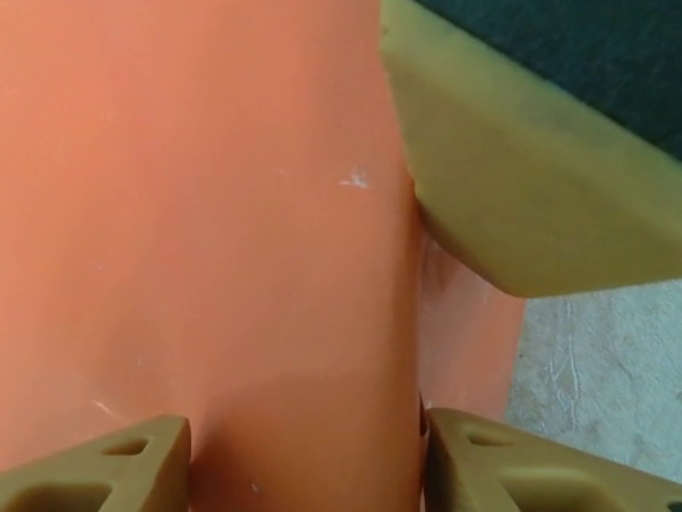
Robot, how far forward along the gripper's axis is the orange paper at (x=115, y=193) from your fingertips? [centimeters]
3.2

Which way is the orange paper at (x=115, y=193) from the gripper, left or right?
left

